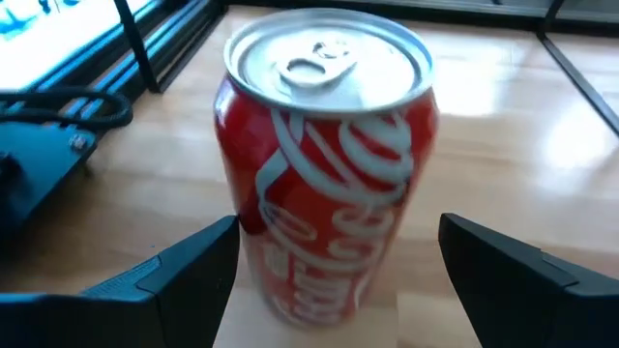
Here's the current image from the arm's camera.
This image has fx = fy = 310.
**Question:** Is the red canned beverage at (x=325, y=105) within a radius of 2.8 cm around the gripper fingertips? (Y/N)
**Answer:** N

